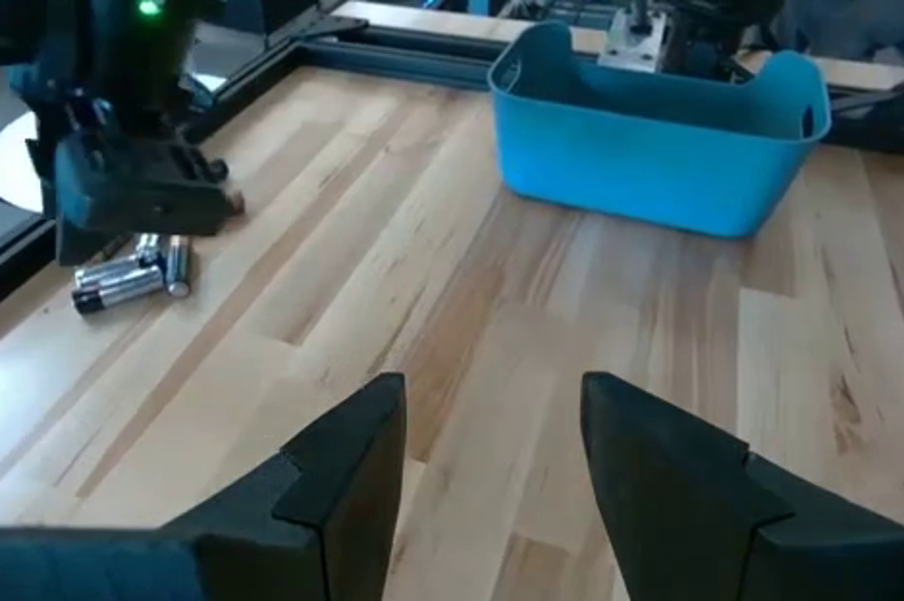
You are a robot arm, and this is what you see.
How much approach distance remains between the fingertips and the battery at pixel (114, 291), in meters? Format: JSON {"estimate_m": 0.240}
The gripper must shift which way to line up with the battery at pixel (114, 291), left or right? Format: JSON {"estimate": "left"}
